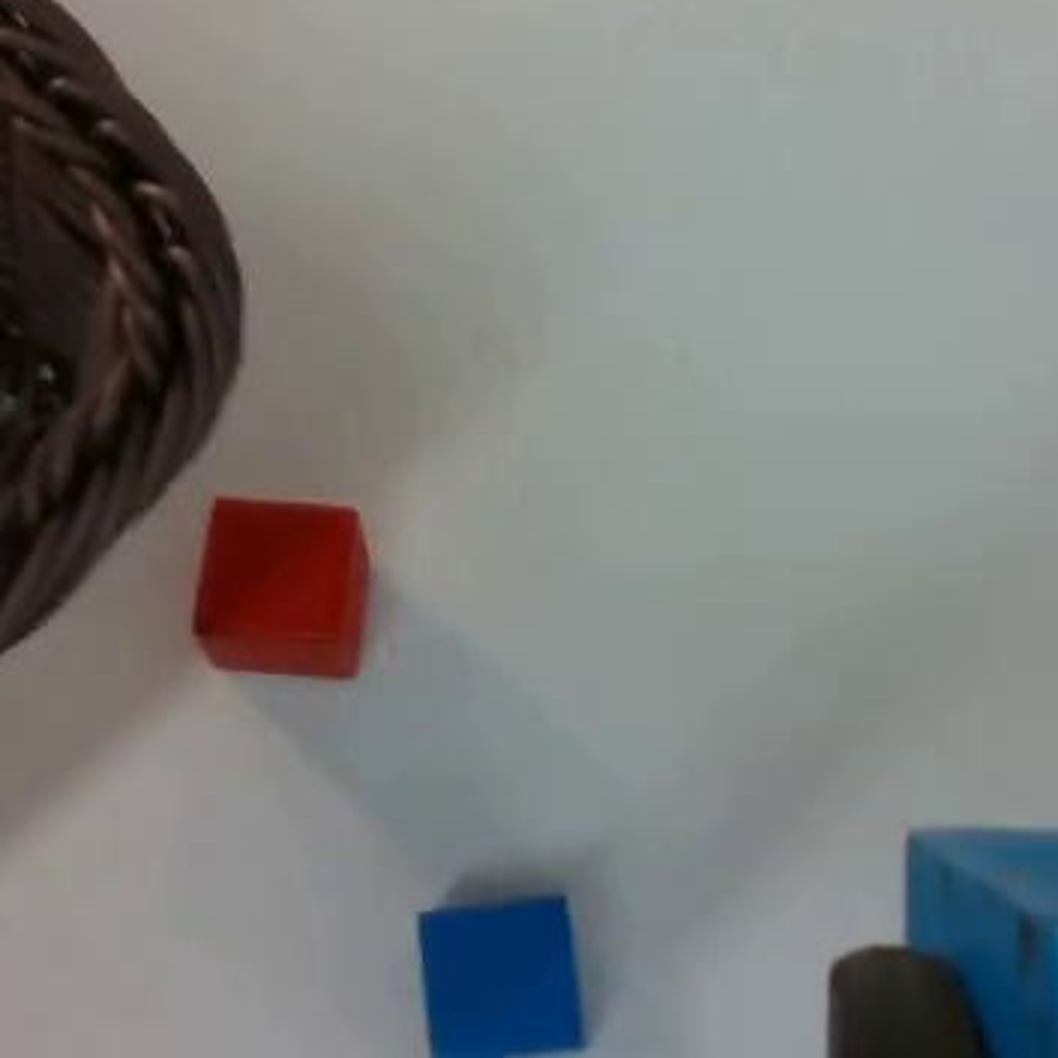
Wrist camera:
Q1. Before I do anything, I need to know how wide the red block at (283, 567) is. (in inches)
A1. 1.3 in, roughly.

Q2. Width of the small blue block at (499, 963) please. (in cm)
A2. Looks like 2.8 cm.

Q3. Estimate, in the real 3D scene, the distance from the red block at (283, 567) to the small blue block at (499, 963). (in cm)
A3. Estimated: 9.0 cm.

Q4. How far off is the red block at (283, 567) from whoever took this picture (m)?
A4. It's about 0.365 m away.

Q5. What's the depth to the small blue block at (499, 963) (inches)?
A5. Approximately 13.4 in.

